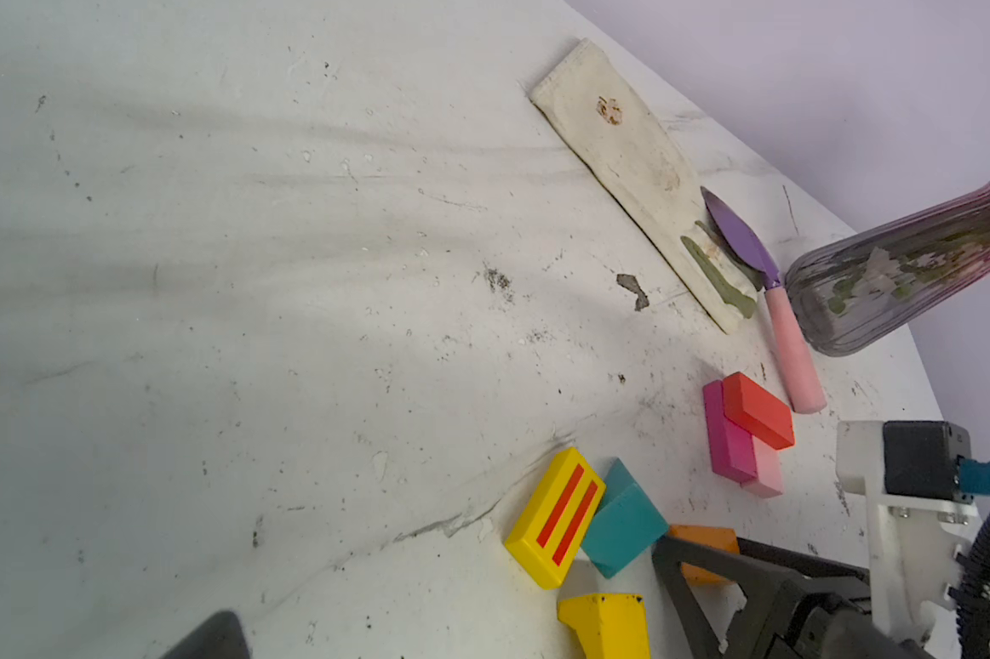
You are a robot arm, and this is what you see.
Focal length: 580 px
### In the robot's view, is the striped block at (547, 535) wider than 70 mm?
no

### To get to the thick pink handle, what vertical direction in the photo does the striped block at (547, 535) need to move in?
up

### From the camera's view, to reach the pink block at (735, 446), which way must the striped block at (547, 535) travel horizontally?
right

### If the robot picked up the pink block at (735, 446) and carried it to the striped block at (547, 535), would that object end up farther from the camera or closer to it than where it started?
closer

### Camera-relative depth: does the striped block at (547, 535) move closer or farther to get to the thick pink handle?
farther

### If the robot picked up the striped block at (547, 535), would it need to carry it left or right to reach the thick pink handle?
right

